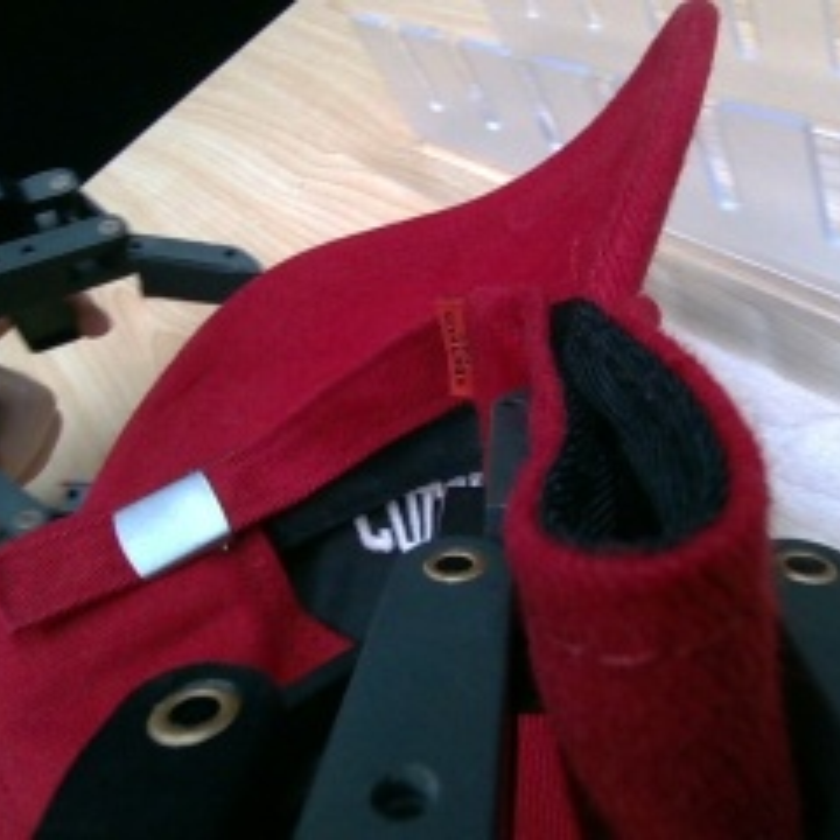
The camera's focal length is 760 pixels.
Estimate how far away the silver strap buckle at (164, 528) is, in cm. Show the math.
Real size ≈ 2.3 cm
Endpoints: (125, 548), (219, 502)
Size in the image = √((219 - 125)² + (548 - 502)²) = 105 px
Depth = focal length × real size / size in the image = 760 × 2.3 / 105 = 16.6 cm
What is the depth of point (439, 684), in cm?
6.2
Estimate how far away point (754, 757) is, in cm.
6.0
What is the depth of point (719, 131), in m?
0.21
